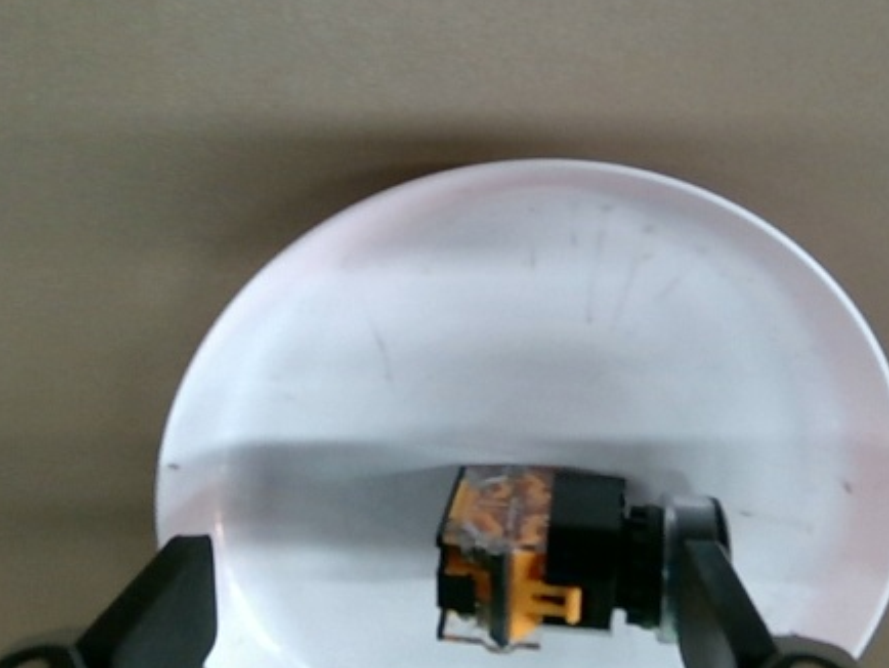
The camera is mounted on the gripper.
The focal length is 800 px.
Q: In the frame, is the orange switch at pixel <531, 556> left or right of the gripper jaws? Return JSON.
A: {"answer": "right"}
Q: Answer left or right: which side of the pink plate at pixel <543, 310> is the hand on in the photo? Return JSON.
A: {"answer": "left"}
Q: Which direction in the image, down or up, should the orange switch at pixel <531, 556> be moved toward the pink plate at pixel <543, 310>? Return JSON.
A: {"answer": "up"}
